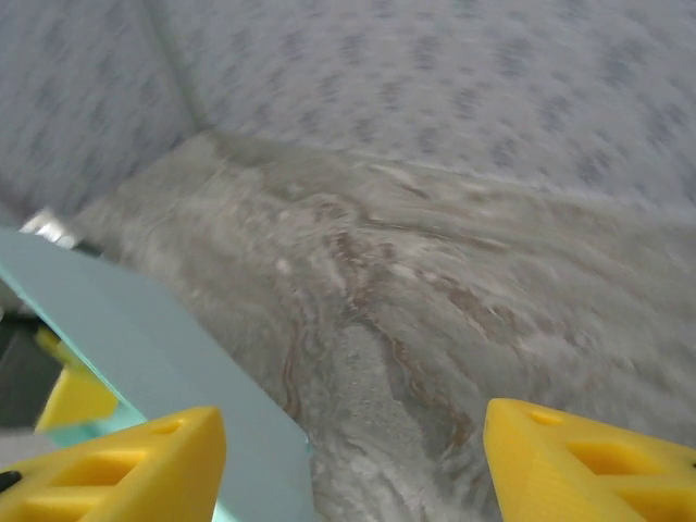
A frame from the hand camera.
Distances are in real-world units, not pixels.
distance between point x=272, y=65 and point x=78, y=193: 42.1 centimetres.
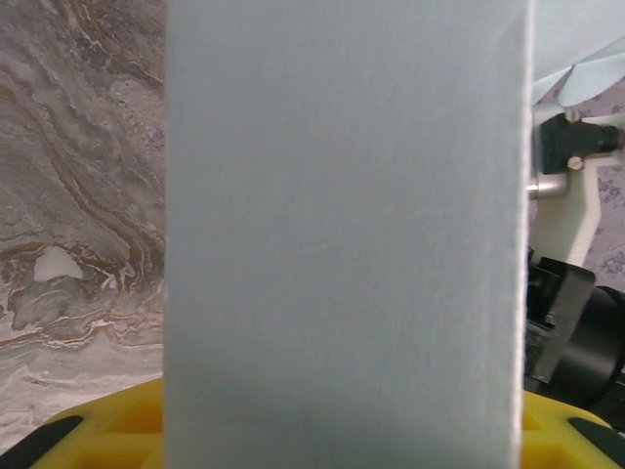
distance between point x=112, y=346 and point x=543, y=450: 20.9 centimetres.
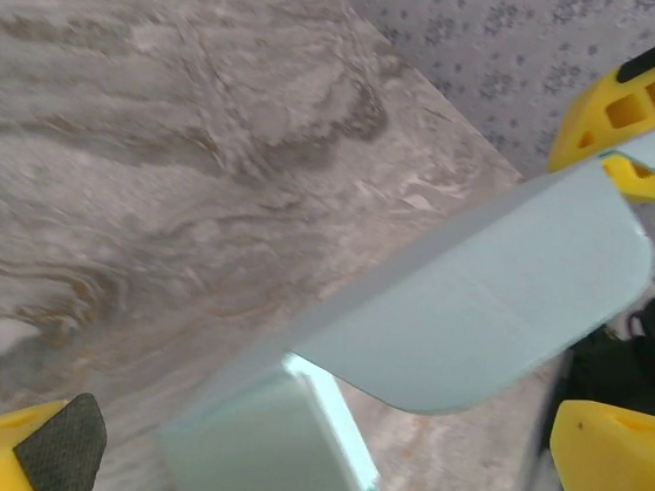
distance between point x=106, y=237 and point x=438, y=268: 22.9 centimetres.
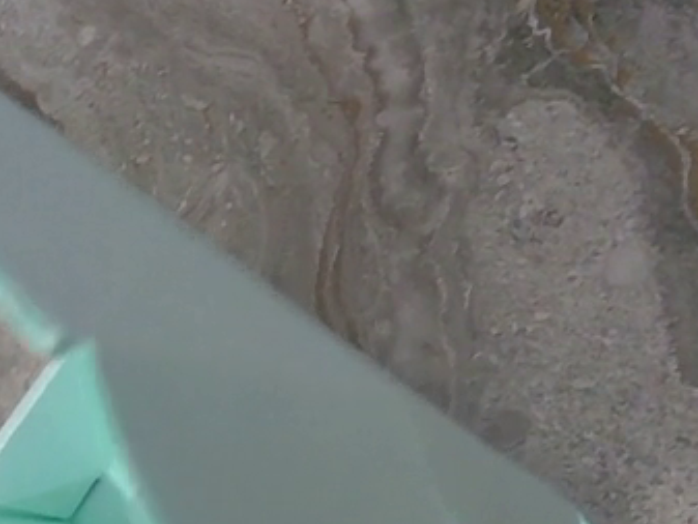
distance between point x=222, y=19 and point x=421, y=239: 14.0 centimetres.
